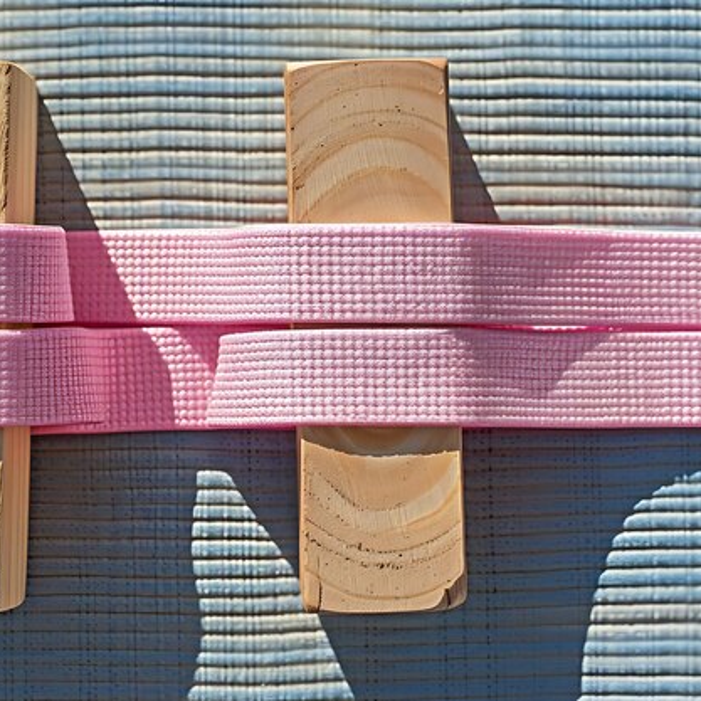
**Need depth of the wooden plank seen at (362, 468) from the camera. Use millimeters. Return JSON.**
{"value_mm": 406}

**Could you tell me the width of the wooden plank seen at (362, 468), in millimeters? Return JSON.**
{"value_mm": 39}

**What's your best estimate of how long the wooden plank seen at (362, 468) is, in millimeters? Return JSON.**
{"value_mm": 140}

